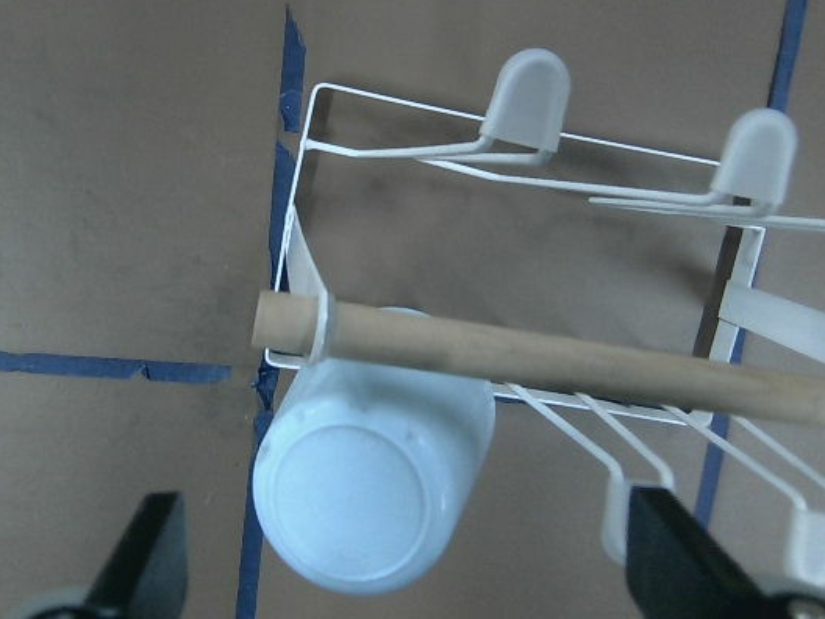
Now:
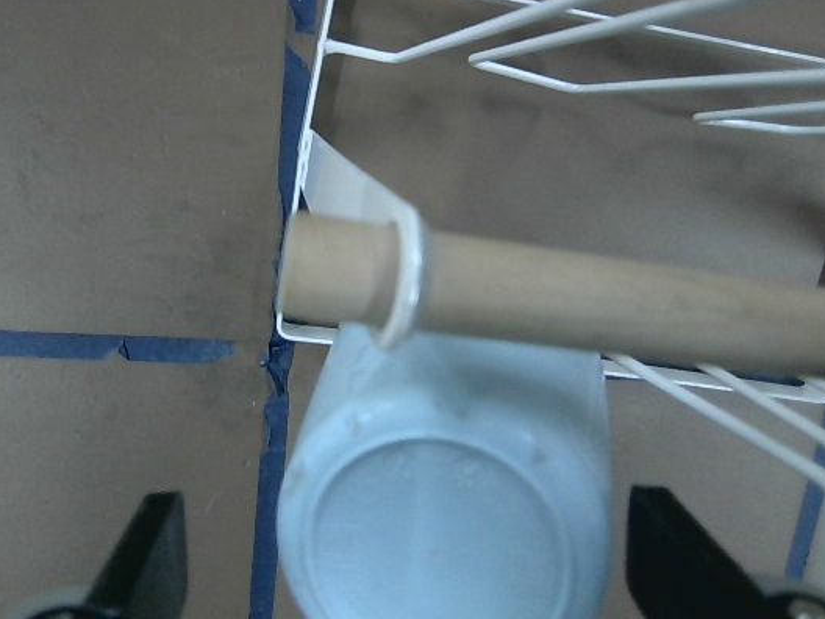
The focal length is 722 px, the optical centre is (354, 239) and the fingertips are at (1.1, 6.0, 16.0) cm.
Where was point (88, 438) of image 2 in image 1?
[114, 441]
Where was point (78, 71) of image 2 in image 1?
[119, 158]
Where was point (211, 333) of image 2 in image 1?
[214, 360]
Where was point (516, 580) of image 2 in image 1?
[398, 513]
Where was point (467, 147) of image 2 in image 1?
[415, 220]
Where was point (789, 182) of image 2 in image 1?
[672, 249]
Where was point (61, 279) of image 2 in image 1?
[100, 315]
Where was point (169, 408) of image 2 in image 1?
[179, 419]
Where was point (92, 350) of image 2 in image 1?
[121, 371]
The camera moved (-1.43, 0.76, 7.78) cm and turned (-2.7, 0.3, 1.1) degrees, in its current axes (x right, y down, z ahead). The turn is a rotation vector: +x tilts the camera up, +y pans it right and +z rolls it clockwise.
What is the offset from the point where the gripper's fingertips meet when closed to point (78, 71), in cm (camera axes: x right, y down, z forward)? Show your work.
Match in image 1: (119, 158)
Lens distortion: small
With the camera's turn undone = (119, 158) rotated by (2.7, -0.3, -1.1) degrees = (111, 128)
Shift in y = 128 - 71 = 57 px
Pixels from centre = 128 - 239 = -111 px
Depth = (focal length · move down - pixels from centre · move ahead) / shift = (722 · 0.76 - (-111) · 7.78) / 57 = (548.72 - (-863.58)) / 57 = 1412.3 / 57 = 24.8 cm
Right of the camera = (x - centre x) · depth / focal length = (78 - 354) · 24.8 / 722 = -9.5 cm
Down from the camera = (y - centre y) · depth / focal length = (71 - 239) · 24.8 / 722 = -5.8 cm
Offset = (right, down, depth) - fingertips = (-9.5, -5.8, 24.8) - (1.1, 6.0, 16.0) = (-10.6, -11.8, 8.8) cm
Between the fingers? no
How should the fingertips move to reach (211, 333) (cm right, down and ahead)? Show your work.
Match in image 1: (214, 360)
Lens distortion: small
With the camera's turn undone = (214, 360) rotated by (2.7, -0.3, -1.1) degrees = (213, 328)
Shift in y = 328 - 333 = -5 px, too small to triangulate
Depth by eye ≈ 27.0 cm
Right of the camera = (x - centre x) · depth / focal length = (211 - 354) · 27.0 / 722 = -5.3 cm
Down from the camera = (y - centre y) · depth / focal length = (333 - 239) · 27.0 / 722 = 3.5 cm
Offset = (right, down, depth) - fingertips = (-5.3, 3.5, 27.0) - (1.1, 6.0, 16.0) = (-6.4, -2.5, 11.0) cm
Between the fingers? no
